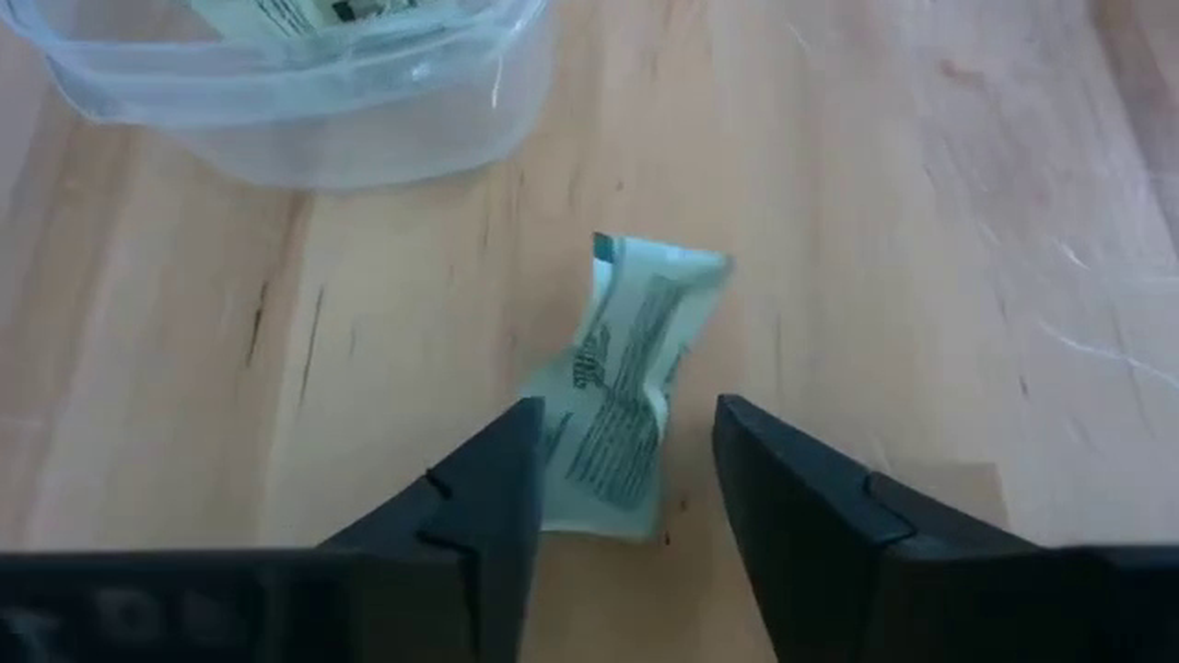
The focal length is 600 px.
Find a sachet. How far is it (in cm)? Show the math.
Location: (618, 385)
Endpoints: (568, 530), (651, 240)
Span in the image = √((651 - 568)² + (530 - 240)²) = 302 px
Physical span ≈ 5.2 cm
Depth = focal length × physical span / span in the image = 600 × 5.2 / 302 = 10.3 cm
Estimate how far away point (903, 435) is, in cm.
10.1
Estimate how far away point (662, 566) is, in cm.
9.7
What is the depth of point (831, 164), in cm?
11.8
